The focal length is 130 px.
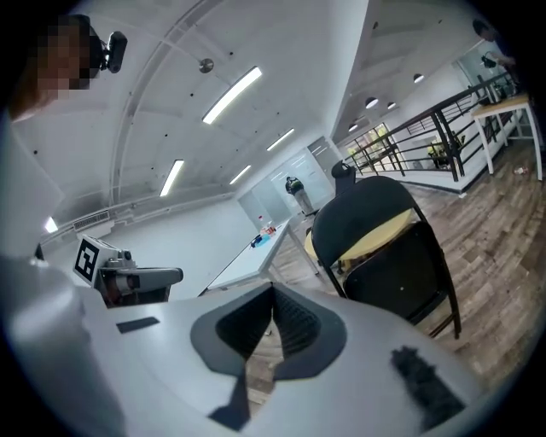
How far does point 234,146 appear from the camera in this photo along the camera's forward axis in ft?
13.992

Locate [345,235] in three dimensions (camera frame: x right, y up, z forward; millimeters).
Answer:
(256, -59, 436)

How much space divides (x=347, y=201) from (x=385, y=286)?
0.351 m

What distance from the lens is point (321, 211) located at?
0.467 m

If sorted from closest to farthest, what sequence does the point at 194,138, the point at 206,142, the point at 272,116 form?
1. the point at 194,138
2. the point at 206,142
3. the point at 272,116

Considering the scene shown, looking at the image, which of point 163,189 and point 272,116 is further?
point 272,116

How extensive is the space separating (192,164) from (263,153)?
120.69 inches

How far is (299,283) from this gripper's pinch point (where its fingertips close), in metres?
1.659

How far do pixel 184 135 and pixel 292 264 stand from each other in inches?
150.24

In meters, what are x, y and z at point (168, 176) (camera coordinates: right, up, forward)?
(-2.329, 0.938, 2.248)

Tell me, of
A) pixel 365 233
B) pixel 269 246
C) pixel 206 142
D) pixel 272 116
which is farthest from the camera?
pixel 272 116

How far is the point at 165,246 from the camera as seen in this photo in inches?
118.45

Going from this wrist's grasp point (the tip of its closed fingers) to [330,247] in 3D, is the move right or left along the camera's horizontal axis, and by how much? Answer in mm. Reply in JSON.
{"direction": "right", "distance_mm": 206}

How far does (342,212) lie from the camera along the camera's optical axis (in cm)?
44.3

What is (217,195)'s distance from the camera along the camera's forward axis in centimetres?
502.6

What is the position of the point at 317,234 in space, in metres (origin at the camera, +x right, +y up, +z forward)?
(0.155, -0.055, 0.452)

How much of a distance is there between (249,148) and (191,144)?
8.561 feet

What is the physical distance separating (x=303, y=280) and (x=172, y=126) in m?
3.864

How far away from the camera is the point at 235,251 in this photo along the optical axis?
4.829 m

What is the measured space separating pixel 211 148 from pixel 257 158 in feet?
7.847

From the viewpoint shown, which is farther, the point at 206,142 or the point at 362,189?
the point at 206,142

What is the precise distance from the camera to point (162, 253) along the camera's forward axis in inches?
111.86

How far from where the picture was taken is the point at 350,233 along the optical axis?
43.3 cm

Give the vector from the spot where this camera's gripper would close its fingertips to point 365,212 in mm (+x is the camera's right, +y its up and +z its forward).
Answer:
(345, 76, 316)

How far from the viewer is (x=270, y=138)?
5000 millimetres

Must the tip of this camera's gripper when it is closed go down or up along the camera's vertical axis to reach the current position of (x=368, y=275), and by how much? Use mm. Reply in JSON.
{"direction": "down", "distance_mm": 144}

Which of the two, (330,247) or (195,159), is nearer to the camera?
(330,247)
